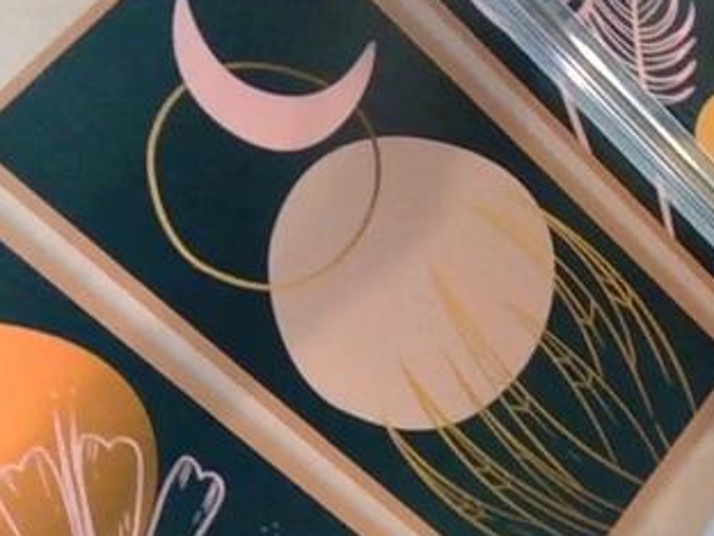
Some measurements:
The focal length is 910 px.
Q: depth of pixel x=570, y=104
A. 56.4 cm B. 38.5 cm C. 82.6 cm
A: C
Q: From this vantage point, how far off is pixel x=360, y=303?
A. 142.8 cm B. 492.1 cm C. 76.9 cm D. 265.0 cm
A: C
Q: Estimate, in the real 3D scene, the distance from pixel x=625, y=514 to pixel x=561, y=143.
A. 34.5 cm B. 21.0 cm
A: A
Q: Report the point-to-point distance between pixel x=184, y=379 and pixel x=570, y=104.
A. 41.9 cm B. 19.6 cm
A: A
